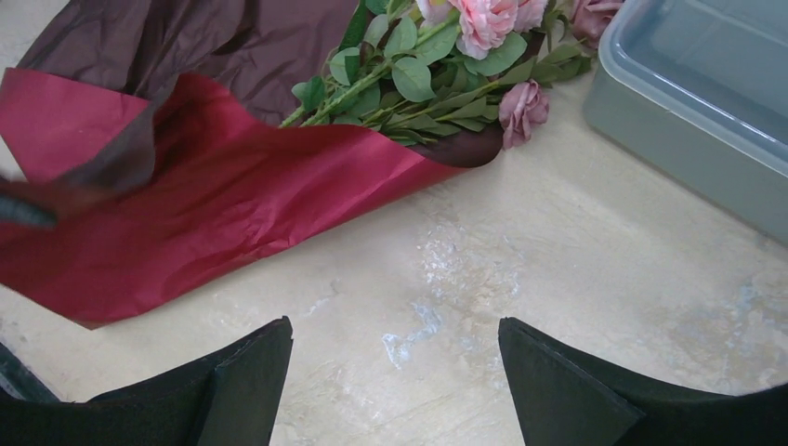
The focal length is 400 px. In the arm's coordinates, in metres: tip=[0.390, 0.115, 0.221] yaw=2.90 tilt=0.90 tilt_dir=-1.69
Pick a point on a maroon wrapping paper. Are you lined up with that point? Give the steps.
Maroon wrapping paper: pixel (209, 208)
Going straight down, the gripper lands at: (432, 306)
Error right in the image ≈ -0.188 m
Error up in the image ≈ 0.083 m
Image right, in the arm's axes = (cos(yaw), sin(yaw)) = (cos(2.90), sin(2.90)) = (-0.971, 0.239)
Image up, in the arm's axes = (-sin(yaw), cos(yaw)) = (-0.239, -0.971)
Move = error right × image right + error up × image up = -0.188 × (-0.971, 0.239) + 0.083 × (-0.239, -0.971) = (0.163, -0.126) m
New position = tip + move = (0.390, 0.115) + (0.163, -0.126) = (0.553, -0.011) m
Length of the move = √(0.163² + (-0.126)²) = 0.206 m
Lined up (within 0.02 m)? 0.206 ≥ 0.02, so no
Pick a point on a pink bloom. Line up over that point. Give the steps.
Pink bloom: pixel (523, 109)
Going straight down, the gripper lands at: (432, 306)
Error right in the image ≈ 0.077 m
Error up in the image ≈ 0.153 m
Image right, in the arm's axes = (cos(yaw), sin(yaw)) = (cos(2.90), sin(2.90)) = (-0.971, 0.239)
Image up, in the arm's axes = (-sin(yaw), cos(yaw)) = (-0.239, -0.971)
Move = error right × image right + error up × image up = 0.077 × (-0.971, 0.239) + 0.153 × (-0.239, -0.971) = (-0.111, -0.130) m
New position = tip + move = (0.390, 0.115) + (-0.111, -0.130) = (0.279, -0.015) m
Length of the move = √((-0.111)² + (-0.130)²) = 0.171 m
Lined up before the move (within 0.02 m)? 0.171 ≥ 0.02, so no
